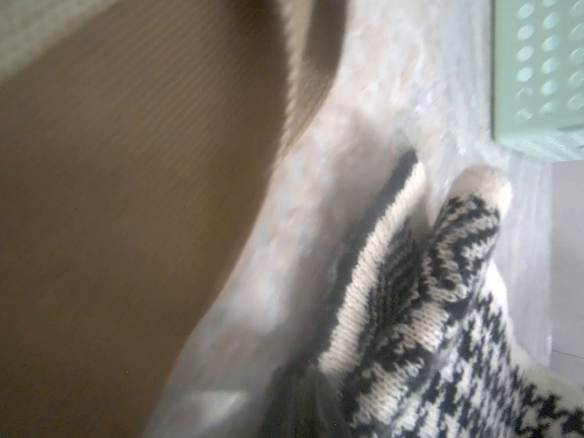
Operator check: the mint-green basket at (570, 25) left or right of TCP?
right
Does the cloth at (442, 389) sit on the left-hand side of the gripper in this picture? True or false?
False
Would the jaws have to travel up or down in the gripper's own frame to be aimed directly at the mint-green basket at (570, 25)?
Go up.
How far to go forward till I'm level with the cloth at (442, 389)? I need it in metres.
0.017 m ahead.
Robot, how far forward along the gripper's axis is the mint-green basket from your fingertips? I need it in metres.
About 0.162 m, forward only.
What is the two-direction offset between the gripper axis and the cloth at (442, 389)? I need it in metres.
Move 0.061 m to the right and 0.034 m down.
